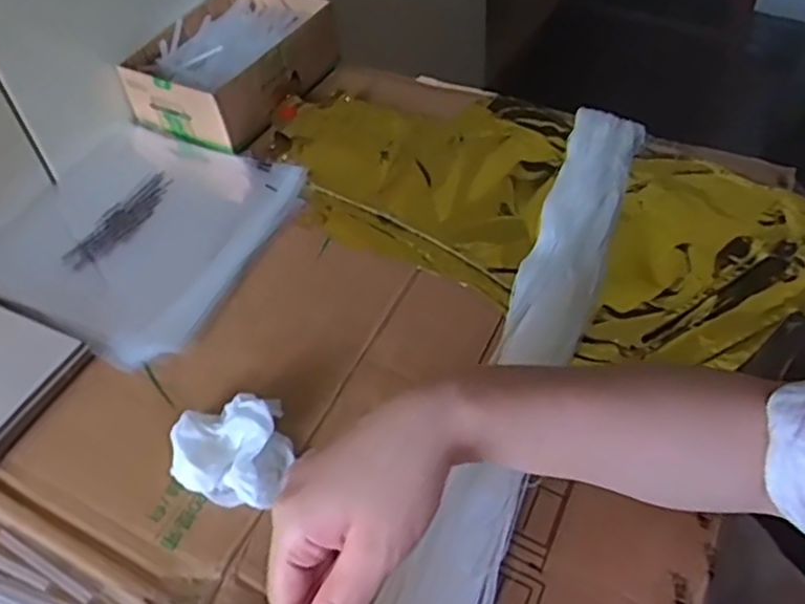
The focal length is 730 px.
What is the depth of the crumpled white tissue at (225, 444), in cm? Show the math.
Edges: (172, 453), (295, 453)
Actual size ~ 7.7 cm
Size in the image = 295 - 172 = 123 px
Depth = focal length * actual size / size in the image = 730 * 7.7 / 123 = 45.7 cm
